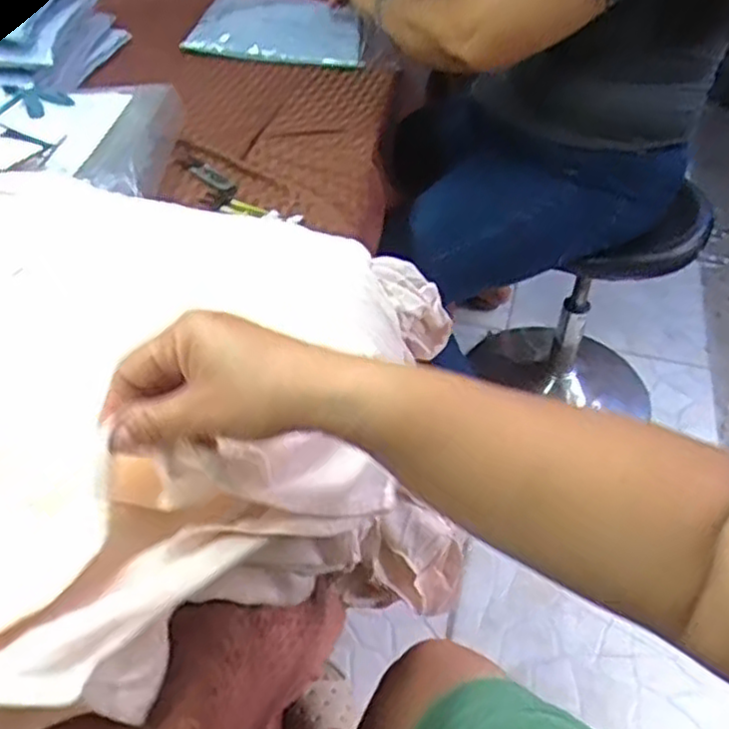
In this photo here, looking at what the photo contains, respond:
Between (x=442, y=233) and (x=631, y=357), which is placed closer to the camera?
(x=442, y=233)

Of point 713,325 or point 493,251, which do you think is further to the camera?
point 713,325

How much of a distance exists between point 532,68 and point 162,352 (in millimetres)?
724

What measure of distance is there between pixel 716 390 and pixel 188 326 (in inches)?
56.76

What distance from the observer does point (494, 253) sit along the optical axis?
1083 millimetres

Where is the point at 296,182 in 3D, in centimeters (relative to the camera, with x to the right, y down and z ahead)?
(-7.4, -19.7, 79.1)

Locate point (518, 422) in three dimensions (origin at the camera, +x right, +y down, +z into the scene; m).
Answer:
(0.068, 0.026, 0.323)

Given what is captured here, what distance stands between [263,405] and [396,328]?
0.280m

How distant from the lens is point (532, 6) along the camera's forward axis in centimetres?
79.2

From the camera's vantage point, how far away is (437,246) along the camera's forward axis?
113.1 centimetres

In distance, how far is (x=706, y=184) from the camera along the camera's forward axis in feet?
5.676

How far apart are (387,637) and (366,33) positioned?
2.948 ft

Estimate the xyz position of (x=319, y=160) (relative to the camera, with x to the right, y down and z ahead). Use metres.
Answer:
(-0.052, -0.238, 0.845)

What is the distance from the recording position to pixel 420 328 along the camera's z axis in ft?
2.302

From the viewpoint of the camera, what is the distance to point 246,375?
33.1cm

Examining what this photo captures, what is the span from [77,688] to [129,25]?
39.29 inches

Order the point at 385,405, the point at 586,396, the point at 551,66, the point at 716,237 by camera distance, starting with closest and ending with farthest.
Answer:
the point at 385,405 < the point at 551,66 < the point at 716,237 < the point at 586,396

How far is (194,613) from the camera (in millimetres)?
409

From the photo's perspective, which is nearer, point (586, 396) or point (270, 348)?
point (270, 348)

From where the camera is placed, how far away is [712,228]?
1.206 meters

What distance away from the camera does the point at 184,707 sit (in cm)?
38.5

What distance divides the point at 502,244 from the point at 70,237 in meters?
0.664

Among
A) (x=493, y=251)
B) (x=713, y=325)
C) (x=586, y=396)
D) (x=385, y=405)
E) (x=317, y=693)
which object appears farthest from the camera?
(x=713, y=325)
